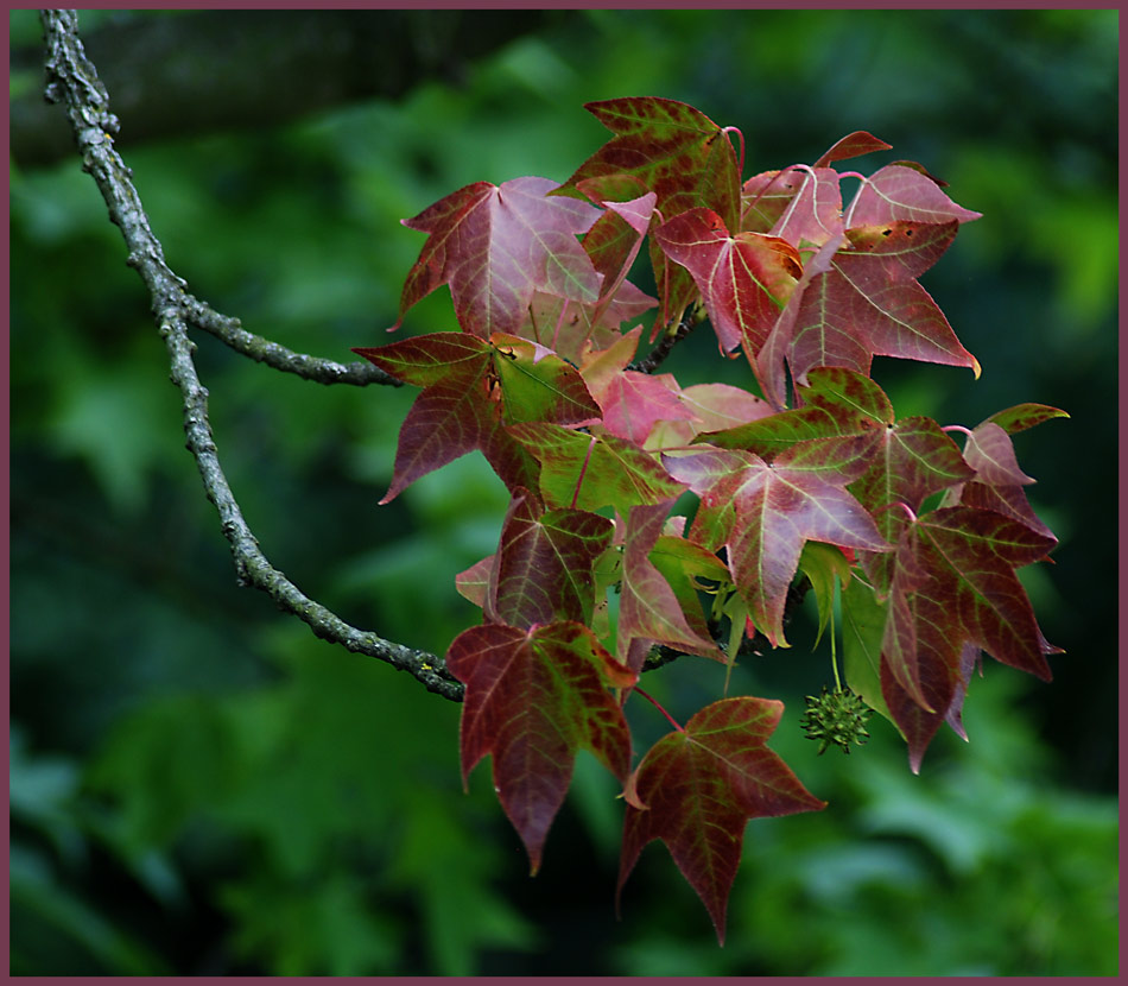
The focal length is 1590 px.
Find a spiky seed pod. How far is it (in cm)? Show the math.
Location: (836, 719)
Edges: (804, 715), (864, 722)
Size in pixels = sqrt((864 - 804)**2 + (722 - 715)**2) = 60 px
Physical size ~ 2.8 cm
Depth = focal length * physical size / size in pixels = 1590 * 2.8 / 60 = 74.2 cm
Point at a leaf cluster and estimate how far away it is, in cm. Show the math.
Location: (711, 454)
Edges: (652, 98), (723, 935)
Size in pixels = sqrt((723 - 652)**2 + (935 - 98)**2) = 840 px
Physical size ~ 37.7 cm
Depth = focal length * physical size / size in pixels = 1590 * 37.7 / 840 = 71.4 cm
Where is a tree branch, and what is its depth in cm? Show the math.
Location: (178, 343)
Edges: (40, 11), (454, 700)
Size in pixels = sqrt((454 - 40)**2 + (700 - 11)**2) = 804 px
Physical size ~ 42.8 cm
Depth = focal length * physical size / size in pixels = 1590 * 42.8 / 804 = 84.6 cm
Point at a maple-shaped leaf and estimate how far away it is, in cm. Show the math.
Location: (956, 611)
Edges: (911, 756), (996, 513)
Size in pixels = sqrt((996 - 911)**2 + (756 - 513)**2) = 257 px
Physical size ~ 11.2 cm
Depth = focal length * physical size / size in pixels = 1590 * 11.2 / 257 = 69.3 cm
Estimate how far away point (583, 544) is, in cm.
68.0
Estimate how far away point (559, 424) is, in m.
0.701
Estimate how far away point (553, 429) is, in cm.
68.5
